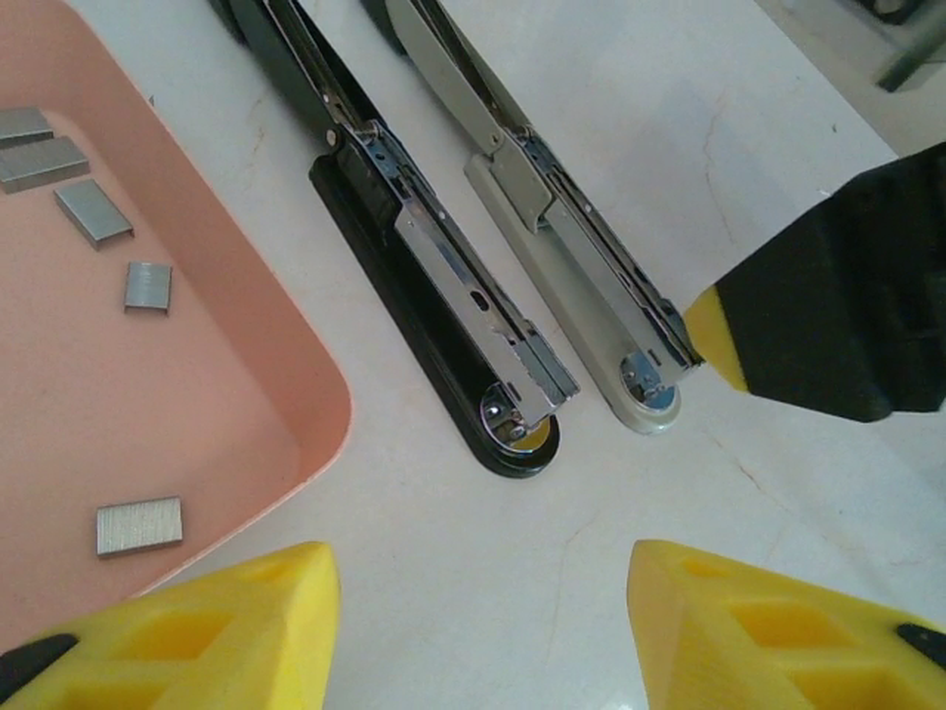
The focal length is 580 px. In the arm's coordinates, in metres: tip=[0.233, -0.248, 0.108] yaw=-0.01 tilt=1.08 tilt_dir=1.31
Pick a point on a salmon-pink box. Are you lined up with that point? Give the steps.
Salmon-pink box: at (178, 400)
Where the gripper would land, going straight down: (350, 638)
Error right in the picture ≈ -0.061 m
Error up in the picture ≈ 0.062 m
Picture right, in the arm's axes = (cos(yaw), sin(yaw)) = (cos(-0.01), sin(-0.01)) = (1.000, -0.010)
Picture up, in the arm's axes = (-sin(yaw), cos(yaw)) = (0.010, 1.000)
Move = error right × picture right + error up × picture up = -0.061 × (1.000, -0.010) + 0.062 × (0.010, 1.000) = (-0.060, 0.063) m
New position = tip + move = (0.233, -0.248) + (-0.060, 0.063) = (0.173, -0.185) m
Distance to move = √((-0.060)² + 0.063²) = 0.087 m
Lined up (within 0.02 m)? 0.087 ≥ 0.02, so no
